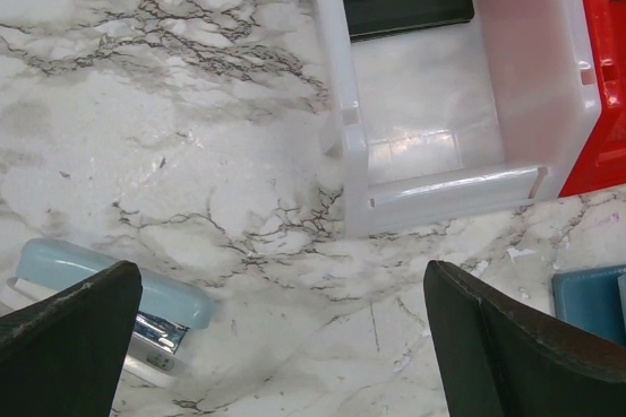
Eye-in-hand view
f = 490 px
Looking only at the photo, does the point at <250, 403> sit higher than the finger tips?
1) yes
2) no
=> 2
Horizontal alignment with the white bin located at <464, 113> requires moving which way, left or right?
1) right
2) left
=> 1
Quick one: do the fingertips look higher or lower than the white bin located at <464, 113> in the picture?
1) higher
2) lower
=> 2
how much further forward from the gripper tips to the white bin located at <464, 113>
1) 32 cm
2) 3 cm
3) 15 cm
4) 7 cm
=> 3
